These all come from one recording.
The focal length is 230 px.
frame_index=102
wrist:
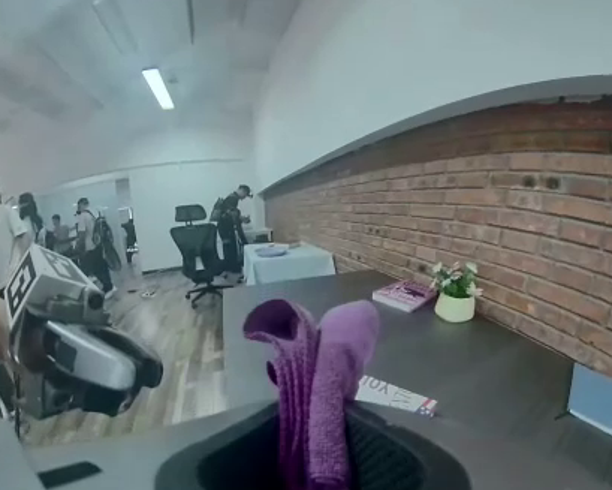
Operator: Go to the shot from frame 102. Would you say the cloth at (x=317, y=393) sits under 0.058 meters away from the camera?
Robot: no
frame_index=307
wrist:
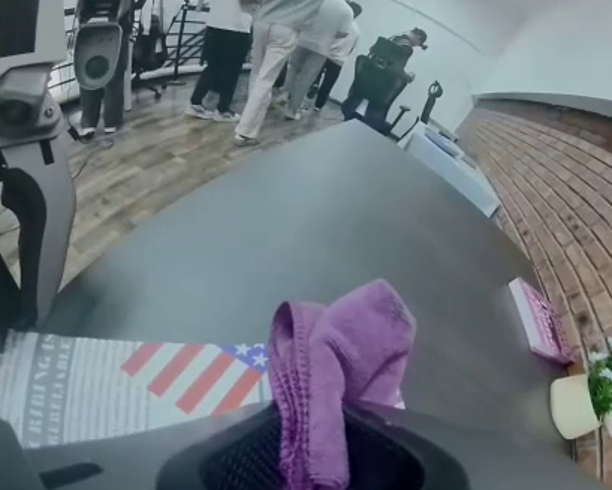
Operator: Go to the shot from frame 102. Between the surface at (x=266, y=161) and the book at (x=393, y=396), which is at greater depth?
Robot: surface at (x=266, y=161)
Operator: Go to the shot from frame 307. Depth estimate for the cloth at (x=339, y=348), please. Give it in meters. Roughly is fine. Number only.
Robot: 0.1
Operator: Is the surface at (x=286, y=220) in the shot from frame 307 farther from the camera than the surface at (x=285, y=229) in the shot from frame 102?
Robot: no
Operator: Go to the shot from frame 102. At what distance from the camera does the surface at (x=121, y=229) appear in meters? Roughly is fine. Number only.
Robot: 3.8
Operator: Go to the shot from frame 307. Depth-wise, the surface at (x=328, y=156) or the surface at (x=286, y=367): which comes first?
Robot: surface at (x=286, y=367)
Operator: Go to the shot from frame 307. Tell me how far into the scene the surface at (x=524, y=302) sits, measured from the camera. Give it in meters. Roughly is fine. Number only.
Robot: 0.3
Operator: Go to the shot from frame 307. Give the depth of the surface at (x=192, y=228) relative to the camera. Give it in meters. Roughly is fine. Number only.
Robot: 0.2
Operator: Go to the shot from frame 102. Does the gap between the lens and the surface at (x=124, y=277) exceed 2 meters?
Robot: yes
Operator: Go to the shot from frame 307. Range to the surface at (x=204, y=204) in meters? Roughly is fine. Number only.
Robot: 0.2
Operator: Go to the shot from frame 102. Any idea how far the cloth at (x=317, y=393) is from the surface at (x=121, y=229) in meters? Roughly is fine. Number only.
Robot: 5.1
